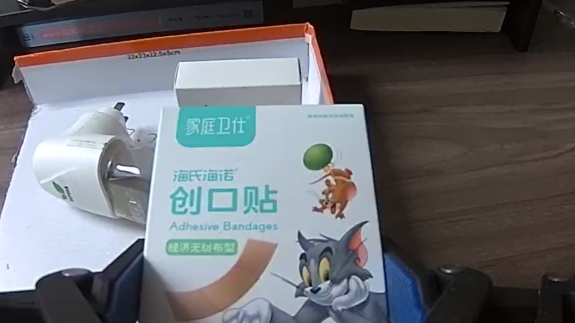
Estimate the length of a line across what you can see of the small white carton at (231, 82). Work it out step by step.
Real size ≈ 7.6 cm
Opposite edges: (174, 83), (301, 81)
Size in the image = √((301 - 174)² + (83 - 81)²) = 127 px
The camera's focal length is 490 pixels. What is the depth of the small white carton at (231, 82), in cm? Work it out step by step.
Depth = focal length · real size / size in the image = 490 · 7.6 / 127 = 29.3 cm
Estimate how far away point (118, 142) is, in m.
0.273
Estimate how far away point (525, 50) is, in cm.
38.9
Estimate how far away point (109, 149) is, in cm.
26.6
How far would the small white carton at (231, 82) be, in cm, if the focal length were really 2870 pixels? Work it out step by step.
Depth = focal length · real size / size in the image = 2870 · 7.6 / 127 = 171.7 cm
